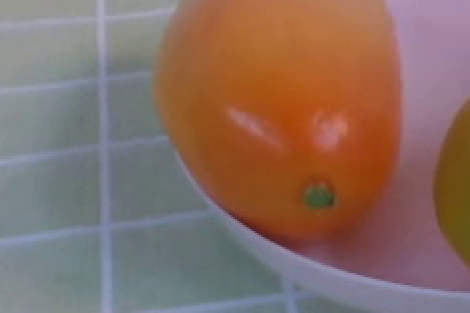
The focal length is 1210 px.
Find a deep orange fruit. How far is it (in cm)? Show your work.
Location: (276, 73)
Edge pixels: (153, 83), (400, 83)
Span in the image = 400 − 153 = 247 px
Physical span ≈ 6.3 cm
Distance from the camera = focal length × physical span ÷ span in the image = 1210 × 6.3 ÷ 247 = 30.9 cm
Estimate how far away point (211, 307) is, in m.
0.314
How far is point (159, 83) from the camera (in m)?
0.311
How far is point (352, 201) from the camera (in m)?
0.288
